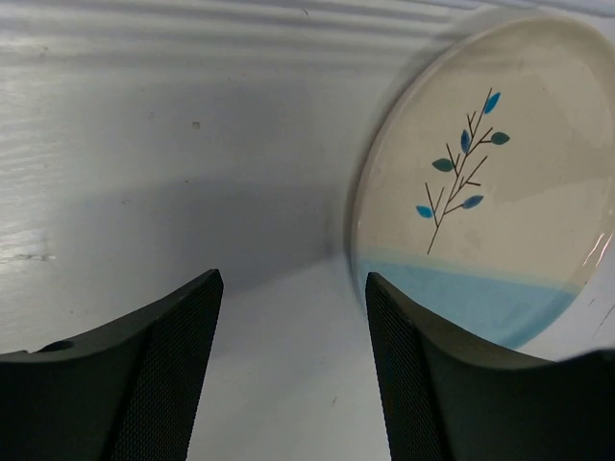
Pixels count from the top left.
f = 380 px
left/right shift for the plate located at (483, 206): 12 centimetres to the right
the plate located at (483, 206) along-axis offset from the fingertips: 8 centimetres
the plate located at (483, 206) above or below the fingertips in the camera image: above
